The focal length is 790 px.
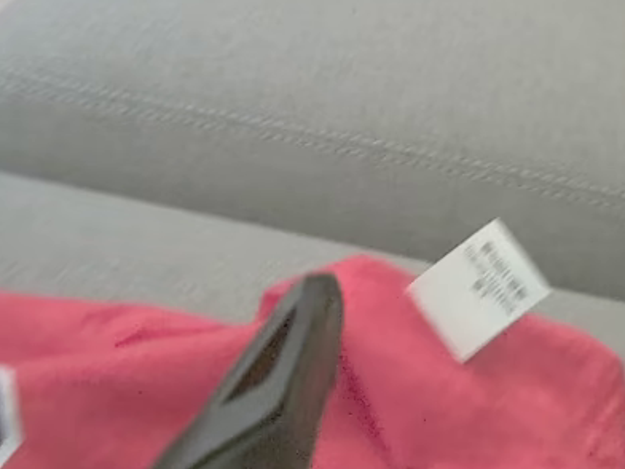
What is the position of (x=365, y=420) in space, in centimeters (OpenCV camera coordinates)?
(1.5, 5.1, 21.5)

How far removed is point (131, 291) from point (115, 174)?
0.674 ft

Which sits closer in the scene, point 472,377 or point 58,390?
point 58,390

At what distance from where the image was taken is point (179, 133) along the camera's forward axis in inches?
18.96

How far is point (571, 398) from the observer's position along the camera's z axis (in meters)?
0.22

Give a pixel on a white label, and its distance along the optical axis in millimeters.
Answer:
(475, 286), 209 millimeters

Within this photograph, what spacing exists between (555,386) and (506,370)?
0.02m

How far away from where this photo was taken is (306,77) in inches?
18.87

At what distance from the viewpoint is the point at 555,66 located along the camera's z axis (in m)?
0.48

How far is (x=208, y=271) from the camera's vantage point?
0.31 m

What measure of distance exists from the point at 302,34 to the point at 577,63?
0.576 feet

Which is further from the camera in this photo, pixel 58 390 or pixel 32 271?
pixel 32 271

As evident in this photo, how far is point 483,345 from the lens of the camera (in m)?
0.21

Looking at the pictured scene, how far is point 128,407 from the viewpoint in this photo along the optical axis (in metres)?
0.18

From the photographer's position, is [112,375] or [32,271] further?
[32,271]

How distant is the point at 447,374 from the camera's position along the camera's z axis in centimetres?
20.8

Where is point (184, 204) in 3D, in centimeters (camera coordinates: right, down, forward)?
(-7.2, -1.7, 48.3)

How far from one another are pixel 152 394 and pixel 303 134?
29.6 cm
